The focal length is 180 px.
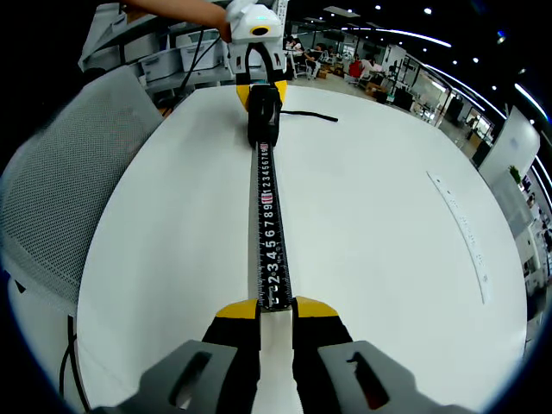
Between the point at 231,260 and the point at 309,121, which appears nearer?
the point at 231,260

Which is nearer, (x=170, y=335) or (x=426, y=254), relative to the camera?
(x=170, y=335)

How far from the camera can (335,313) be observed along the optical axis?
0.261ft

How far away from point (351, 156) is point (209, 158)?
0.719 ft

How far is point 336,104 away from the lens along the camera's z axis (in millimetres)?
430

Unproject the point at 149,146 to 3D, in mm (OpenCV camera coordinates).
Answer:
(-237, -122, 256)

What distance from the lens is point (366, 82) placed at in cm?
328.2

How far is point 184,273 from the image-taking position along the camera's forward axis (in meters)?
0.14

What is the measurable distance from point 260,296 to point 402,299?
14.4cm

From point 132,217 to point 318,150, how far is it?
279 mm

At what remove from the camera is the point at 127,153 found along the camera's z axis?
244 mm

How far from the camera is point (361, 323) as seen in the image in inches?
5.02

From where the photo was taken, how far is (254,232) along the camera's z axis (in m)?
0.17

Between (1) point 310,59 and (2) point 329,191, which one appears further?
(1) point 310,59

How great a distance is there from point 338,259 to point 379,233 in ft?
0.21

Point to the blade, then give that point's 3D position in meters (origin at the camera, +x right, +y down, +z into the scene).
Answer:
[268, 226], at (-0.010, 0.012, 0.165)

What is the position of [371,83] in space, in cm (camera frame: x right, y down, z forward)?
(213.9, -302.3, 305.7)

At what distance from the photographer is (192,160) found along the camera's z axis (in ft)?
0.76

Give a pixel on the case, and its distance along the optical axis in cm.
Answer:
(263, 111), 21.6 cm
